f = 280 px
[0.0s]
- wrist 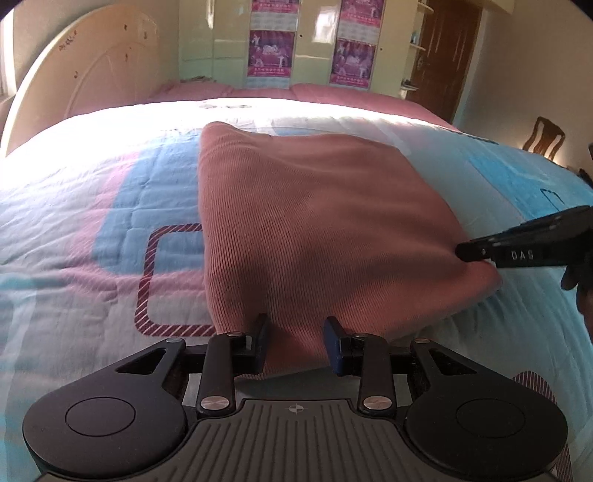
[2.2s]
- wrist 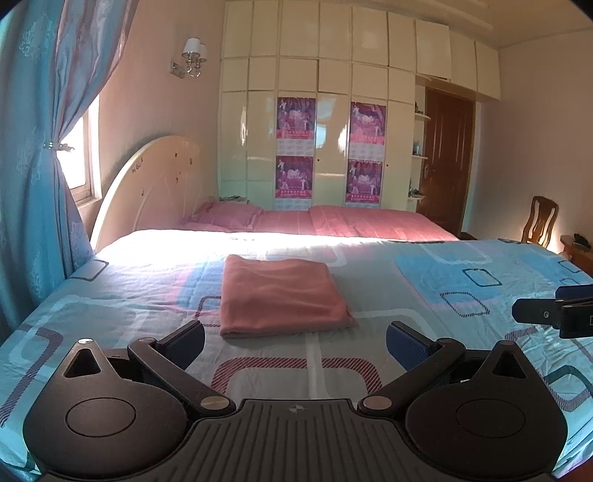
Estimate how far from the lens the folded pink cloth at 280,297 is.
around 52.8 centimeters

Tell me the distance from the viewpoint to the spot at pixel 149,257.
around 70.1 centimeters

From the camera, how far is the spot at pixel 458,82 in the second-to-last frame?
around 266.6 centimeters

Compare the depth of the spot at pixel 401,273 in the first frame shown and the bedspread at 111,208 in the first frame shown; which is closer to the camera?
the spot at pixel 401,273 in the first frame shown

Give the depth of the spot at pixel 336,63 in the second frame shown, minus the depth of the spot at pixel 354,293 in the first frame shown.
219.7 centimeters

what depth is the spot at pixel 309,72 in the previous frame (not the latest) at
around 208.6 centimeters

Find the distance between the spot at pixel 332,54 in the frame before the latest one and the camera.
around 198.3 centimeters

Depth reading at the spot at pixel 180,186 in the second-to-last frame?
around 23.6 centimeters

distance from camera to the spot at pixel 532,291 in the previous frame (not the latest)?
around 20.2 centimeters

